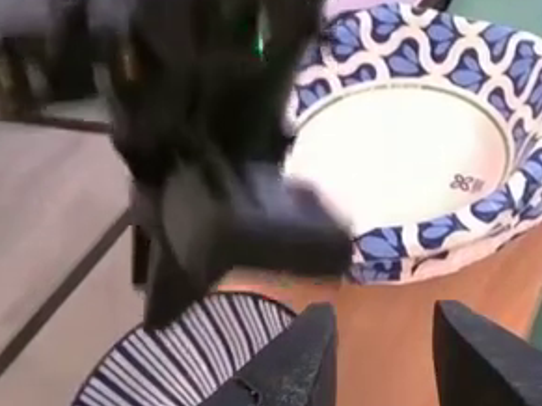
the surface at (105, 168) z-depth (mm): 2497
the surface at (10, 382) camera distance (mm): 1822
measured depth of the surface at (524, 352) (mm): 79
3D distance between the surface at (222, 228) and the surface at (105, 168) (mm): 2418
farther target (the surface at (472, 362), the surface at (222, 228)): surface at (222, 228)
